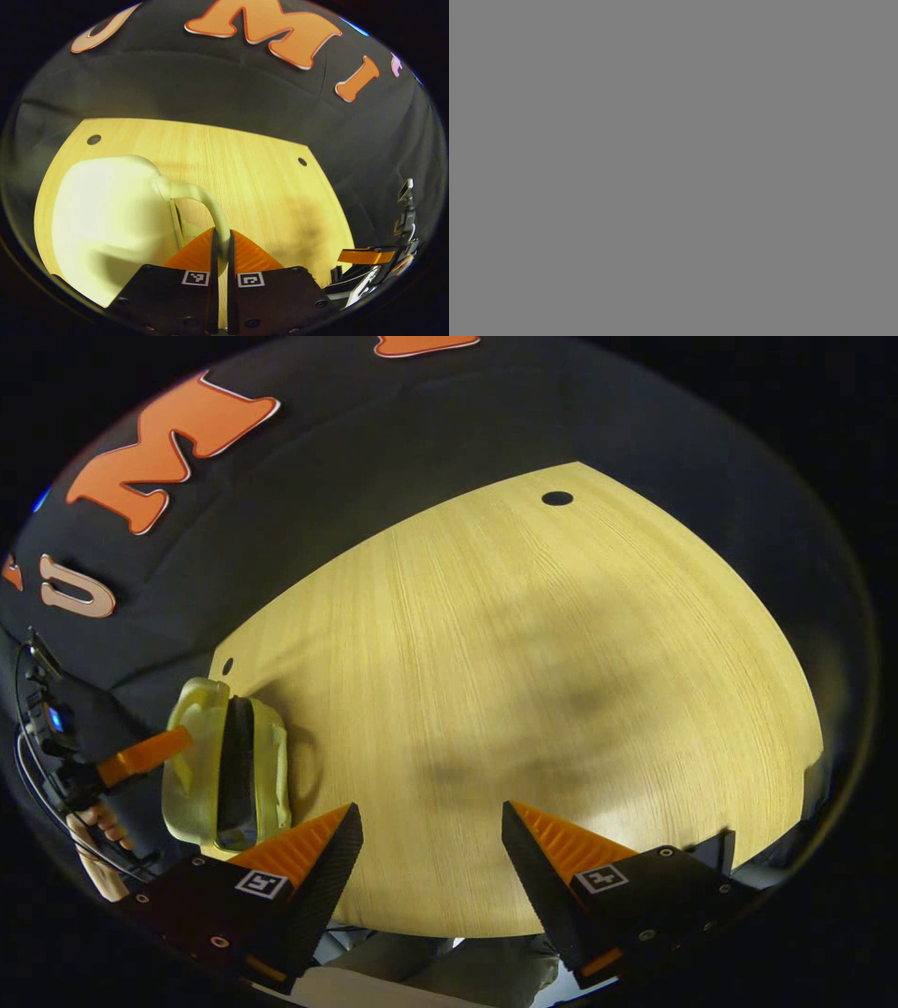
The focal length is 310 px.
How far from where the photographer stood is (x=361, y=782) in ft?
1.165

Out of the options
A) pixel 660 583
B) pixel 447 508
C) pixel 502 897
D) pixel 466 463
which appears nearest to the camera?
pixel 502 897

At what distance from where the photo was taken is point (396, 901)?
0.264 metres

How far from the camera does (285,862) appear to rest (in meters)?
0.083

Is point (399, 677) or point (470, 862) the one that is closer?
point (470, 862)

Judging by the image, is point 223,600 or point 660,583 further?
point 223,600

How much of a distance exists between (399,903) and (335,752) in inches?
10.16

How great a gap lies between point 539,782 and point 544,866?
20.6cm

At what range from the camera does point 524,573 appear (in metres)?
0.400

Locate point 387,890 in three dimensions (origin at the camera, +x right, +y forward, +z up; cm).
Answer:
(-6.9, 27.5, -31.1)

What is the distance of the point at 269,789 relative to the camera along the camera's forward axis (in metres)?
0.333

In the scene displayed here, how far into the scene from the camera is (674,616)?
11.48 inches

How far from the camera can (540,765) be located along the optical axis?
0.290 metres

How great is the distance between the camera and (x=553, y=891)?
0.075m

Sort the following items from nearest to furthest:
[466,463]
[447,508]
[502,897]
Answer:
[502,897] → [466,463] → [447,508]

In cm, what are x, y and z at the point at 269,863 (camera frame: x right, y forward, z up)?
(-6.9, 7.8, -8.6)

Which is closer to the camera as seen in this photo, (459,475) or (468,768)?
(468,768)

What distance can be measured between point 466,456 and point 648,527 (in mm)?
328

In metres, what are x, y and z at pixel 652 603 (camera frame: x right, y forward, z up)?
(0.262, 0.310, 0.100)

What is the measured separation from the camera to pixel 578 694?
30.7 centimetres

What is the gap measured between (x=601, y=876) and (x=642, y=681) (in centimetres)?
27.6

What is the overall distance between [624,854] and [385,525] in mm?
624

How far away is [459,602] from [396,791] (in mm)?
302
